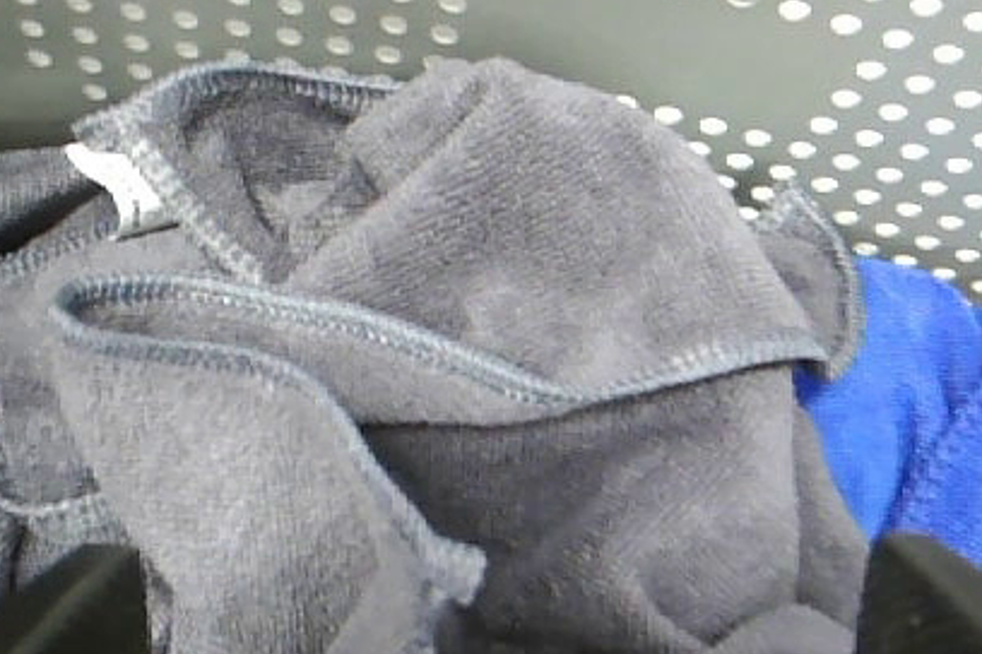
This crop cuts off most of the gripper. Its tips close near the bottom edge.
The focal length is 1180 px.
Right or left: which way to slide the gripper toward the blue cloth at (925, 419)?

Going by the photo, right.

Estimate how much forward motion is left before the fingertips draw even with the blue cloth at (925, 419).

Around 12.0 centimetres to go.

